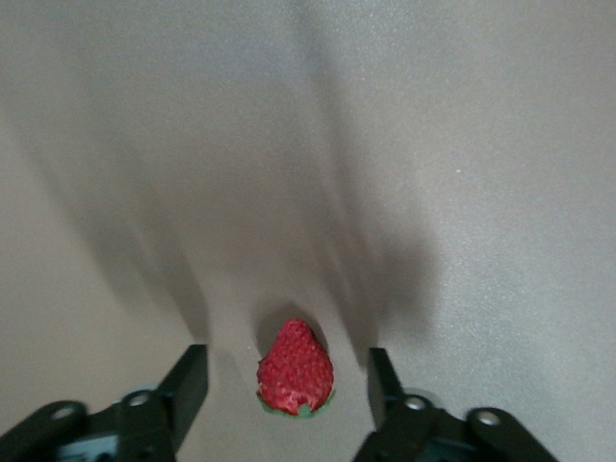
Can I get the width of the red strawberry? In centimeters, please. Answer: 2.9
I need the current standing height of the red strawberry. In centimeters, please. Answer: 2.0
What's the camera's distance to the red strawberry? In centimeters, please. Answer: 14.5
